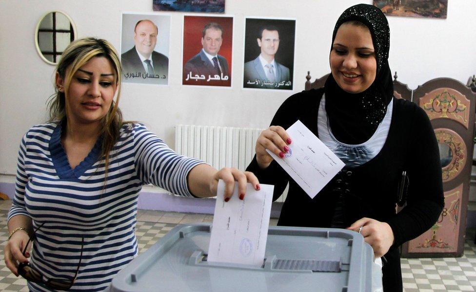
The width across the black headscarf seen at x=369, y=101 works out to 17 centimetres.
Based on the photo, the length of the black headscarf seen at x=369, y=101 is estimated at 37 centimetres.
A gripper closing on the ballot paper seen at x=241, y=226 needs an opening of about 12 centimetres.
